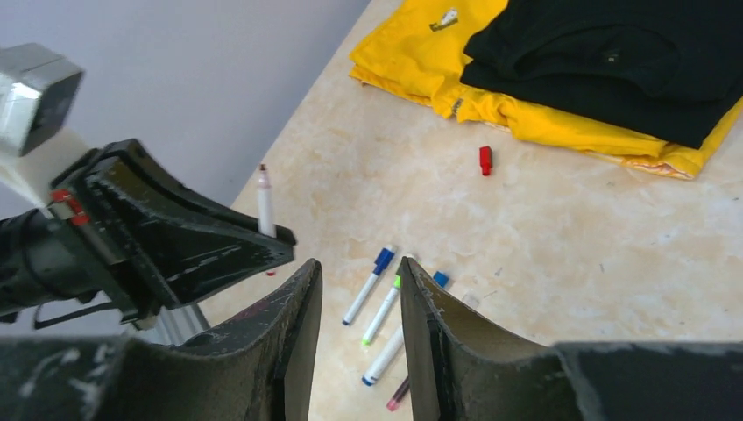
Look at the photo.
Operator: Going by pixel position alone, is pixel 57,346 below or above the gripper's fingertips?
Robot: Below.
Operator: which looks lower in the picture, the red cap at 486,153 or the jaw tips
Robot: The jaw tips.
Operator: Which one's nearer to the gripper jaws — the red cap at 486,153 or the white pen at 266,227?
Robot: The white pen.
